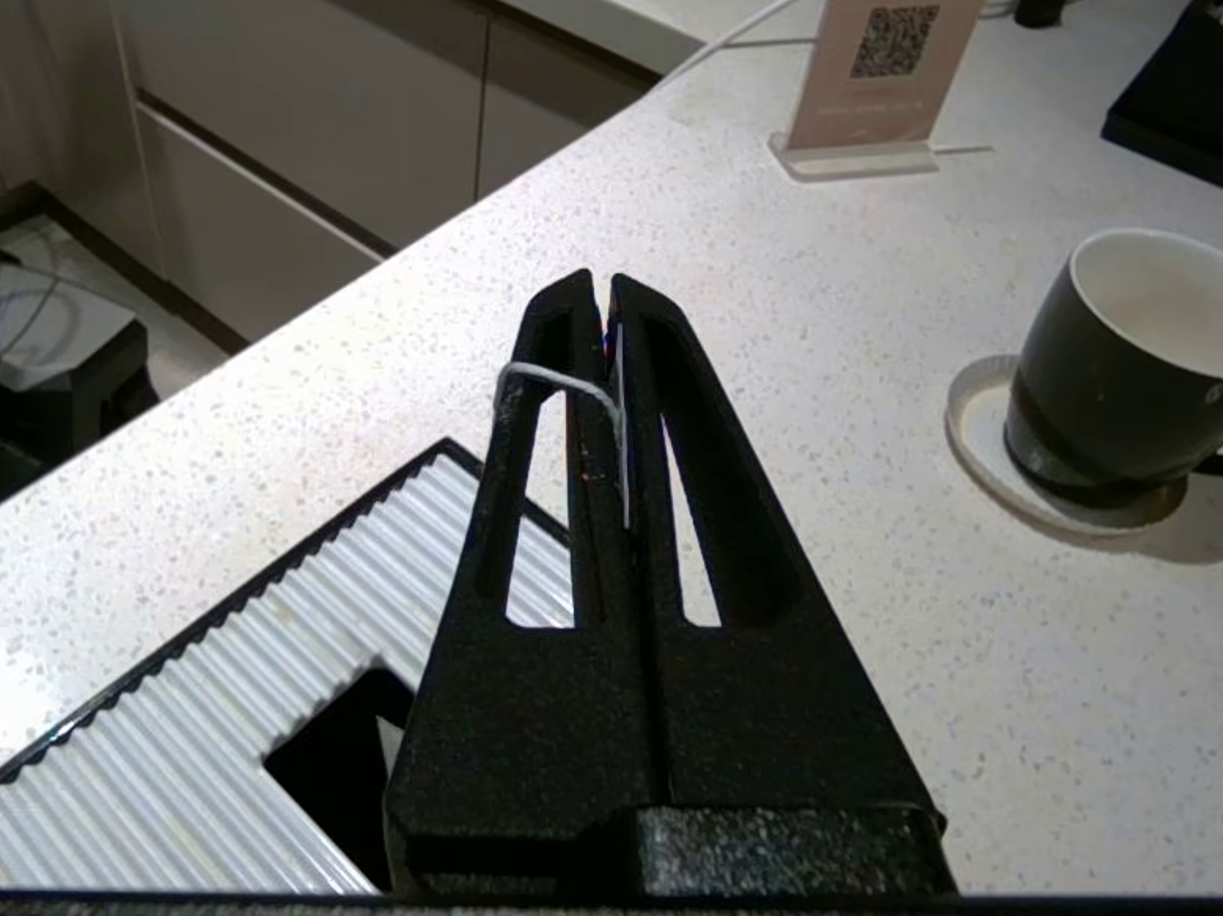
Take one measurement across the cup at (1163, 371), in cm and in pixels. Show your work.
Physical span ≈ 10.4 cm
Edges: (1134, 229), (1185, 475)
Apparent span = √((1185 − 1134)² + (475 − 229)²) = 251 px
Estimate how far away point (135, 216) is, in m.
1.518
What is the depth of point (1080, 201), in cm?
61.7
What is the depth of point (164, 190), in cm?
142.2
